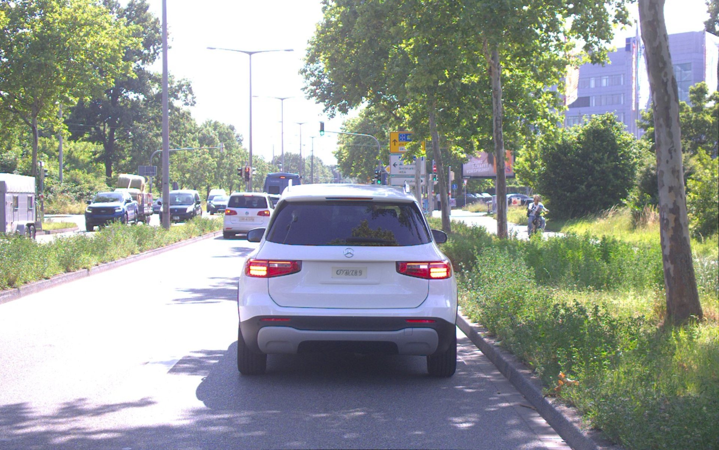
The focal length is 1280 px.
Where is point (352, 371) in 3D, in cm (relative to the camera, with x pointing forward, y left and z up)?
(1043, 3, -122)

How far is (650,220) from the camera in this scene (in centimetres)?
4578

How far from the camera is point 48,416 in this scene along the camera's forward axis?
8.83m

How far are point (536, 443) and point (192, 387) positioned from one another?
129 inches

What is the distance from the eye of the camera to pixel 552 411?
8.99m

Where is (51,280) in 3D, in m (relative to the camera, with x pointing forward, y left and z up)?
(20.14, 4.80, -0.93)

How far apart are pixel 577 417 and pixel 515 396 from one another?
5.87 ft

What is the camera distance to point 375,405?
9.51 metres

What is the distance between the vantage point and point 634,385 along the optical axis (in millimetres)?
8394

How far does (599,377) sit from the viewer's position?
9.11 meters

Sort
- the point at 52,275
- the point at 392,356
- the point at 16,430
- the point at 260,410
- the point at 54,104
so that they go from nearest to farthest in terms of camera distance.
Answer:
the point at 16,430
the point at 260,410
the point at 392,356
the point at 52,275
the point at 54,104

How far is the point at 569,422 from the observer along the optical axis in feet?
27.4

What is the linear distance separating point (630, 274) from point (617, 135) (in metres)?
40.3

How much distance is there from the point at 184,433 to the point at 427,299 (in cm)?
253

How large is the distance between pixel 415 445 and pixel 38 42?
184ft

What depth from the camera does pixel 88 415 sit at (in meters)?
8.77

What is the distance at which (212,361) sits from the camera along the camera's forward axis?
11.7m

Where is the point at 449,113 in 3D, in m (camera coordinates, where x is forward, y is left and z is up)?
(41.18, -2.95, 3.40)

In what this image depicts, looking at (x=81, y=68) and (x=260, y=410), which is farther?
(x=81, y=68)

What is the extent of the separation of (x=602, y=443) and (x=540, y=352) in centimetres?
308

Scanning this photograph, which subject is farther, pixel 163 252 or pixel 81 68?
pixel 81 68

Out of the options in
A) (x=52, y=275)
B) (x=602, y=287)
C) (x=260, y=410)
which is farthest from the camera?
(x=52, y=275)

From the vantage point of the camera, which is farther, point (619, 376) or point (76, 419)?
point (619, 376)
